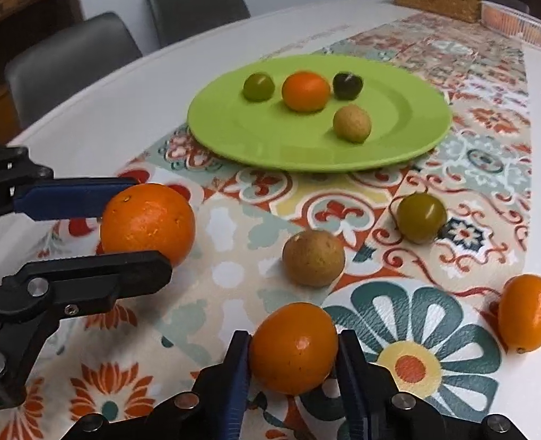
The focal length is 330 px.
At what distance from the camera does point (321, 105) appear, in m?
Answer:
Roughly 0.258 m.
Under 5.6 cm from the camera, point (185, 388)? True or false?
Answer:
False.
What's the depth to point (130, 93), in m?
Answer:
Roughly 0.386 m.
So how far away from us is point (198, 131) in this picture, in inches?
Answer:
Roughly 9.2 in.
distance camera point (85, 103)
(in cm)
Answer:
Roughly 40.3 cm.
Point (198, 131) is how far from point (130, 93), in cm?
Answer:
Roughly 22.8 cm.
